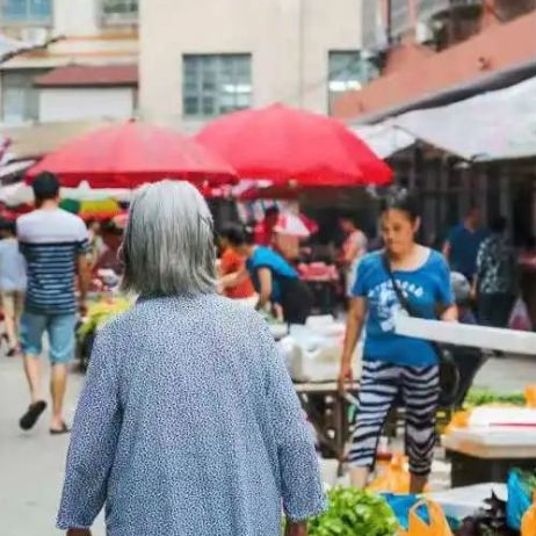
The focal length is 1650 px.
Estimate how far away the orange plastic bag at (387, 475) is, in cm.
922.7
